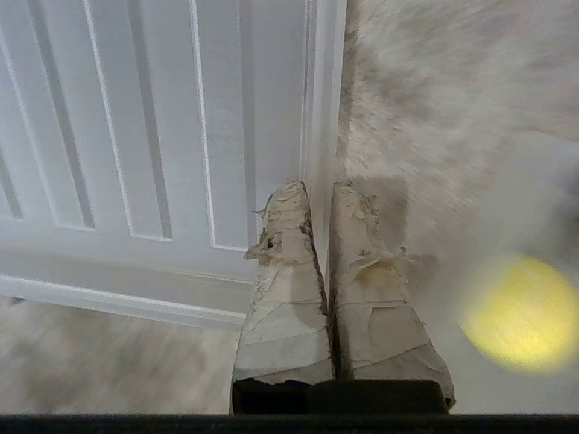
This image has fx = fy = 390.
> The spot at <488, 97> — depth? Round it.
Maybe 0.21 metres.
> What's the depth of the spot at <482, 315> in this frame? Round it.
0.21 metres or so.
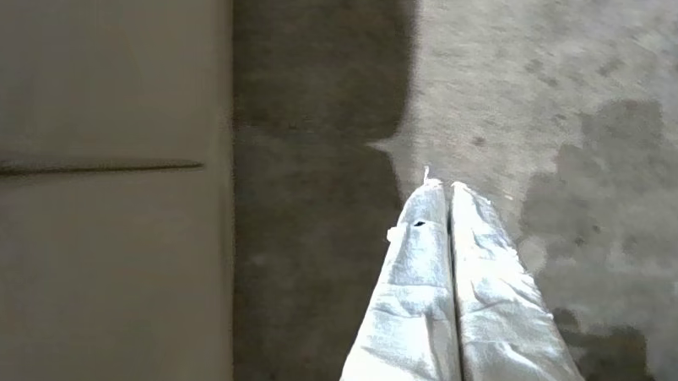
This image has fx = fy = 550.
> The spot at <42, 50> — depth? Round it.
Maybe 0.19 metres.
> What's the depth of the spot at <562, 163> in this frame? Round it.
0.51 metres or so.
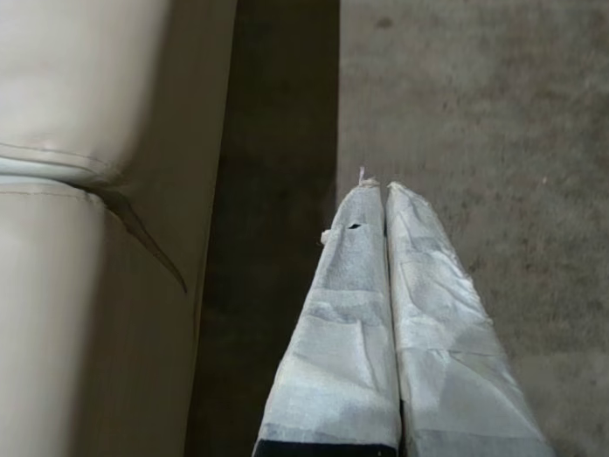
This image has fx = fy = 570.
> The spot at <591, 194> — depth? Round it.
Maybe 0.74 metres.
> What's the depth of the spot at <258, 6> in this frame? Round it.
0.88 metres or so.
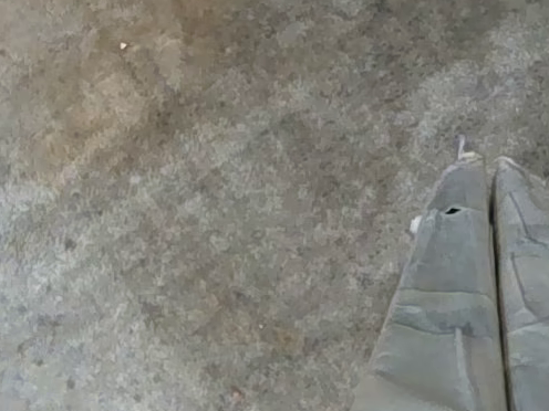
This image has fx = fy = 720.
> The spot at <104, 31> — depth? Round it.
Maybe 0.61 metres.
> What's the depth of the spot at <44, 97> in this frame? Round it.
0.62 metres or so.
